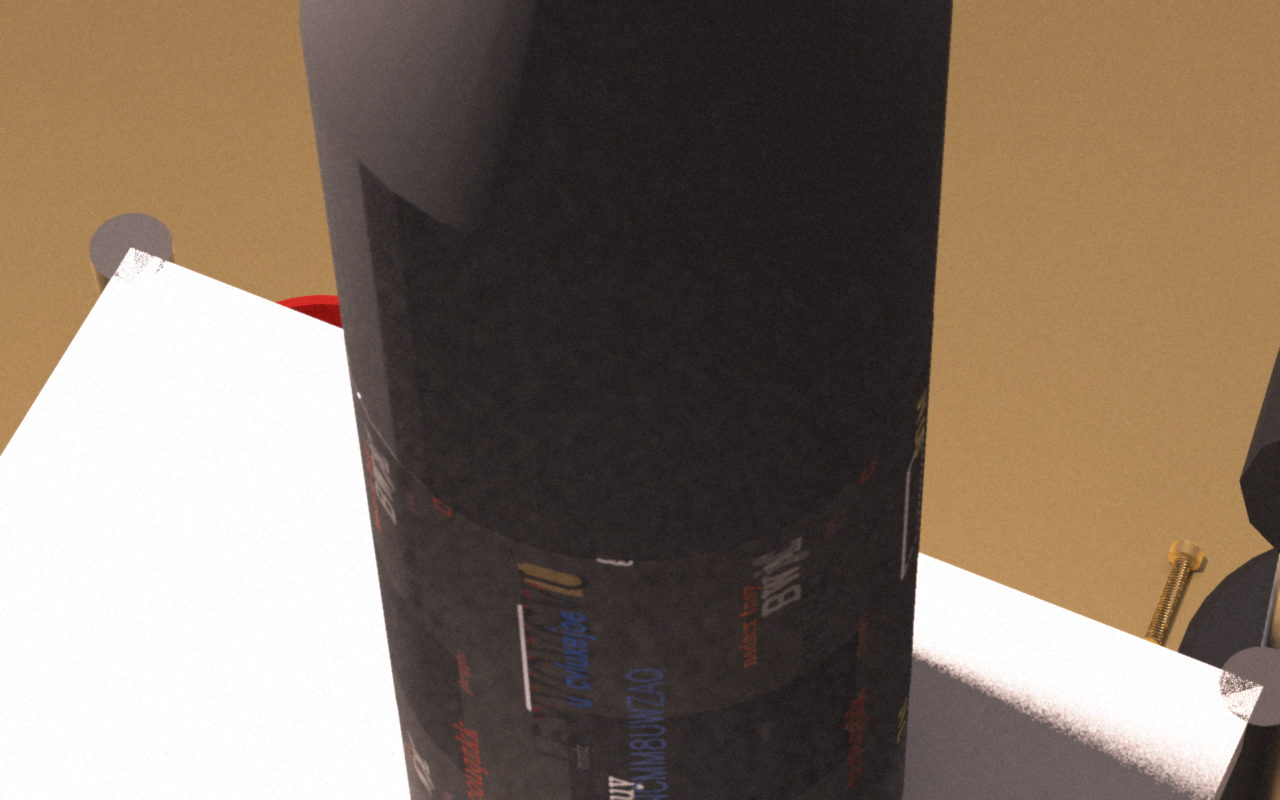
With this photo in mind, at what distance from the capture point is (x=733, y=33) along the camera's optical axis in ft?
1.877

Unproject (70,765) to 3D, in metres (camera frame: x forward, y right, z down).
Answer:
(0.810, -0.102, 0.065)

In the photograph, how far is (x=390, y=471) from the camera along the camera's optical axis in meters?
0.669

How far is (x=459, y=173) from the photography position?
585 millimetres

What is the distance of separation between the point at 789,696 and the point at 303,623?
15.0 centimetres

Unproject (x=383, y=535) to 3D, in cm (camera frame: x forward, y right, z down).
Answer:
(69.6, -3.9, 2.1)

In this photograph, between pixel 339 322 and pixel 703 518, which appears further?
pixel 339 322

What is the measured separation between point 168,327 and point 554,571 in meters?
0.219

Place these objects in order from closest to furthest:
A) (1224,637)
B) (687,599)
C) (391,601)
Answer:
(687,599)
(391,601)
(1224,637)

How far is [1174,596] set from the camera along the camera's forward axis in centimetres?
127.8

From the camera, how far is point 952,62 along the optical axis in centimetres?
138.5

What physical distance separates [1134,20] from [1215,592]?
222mm

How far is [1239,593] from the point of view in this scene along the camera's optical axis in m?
1.246

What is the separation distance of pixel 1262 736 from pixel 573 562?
0.668 feet

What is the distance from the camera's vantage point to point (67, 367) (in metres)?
0.854

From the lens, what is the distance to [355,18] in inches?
23.30

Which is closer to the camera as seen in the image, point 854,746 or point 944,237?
point 854,746
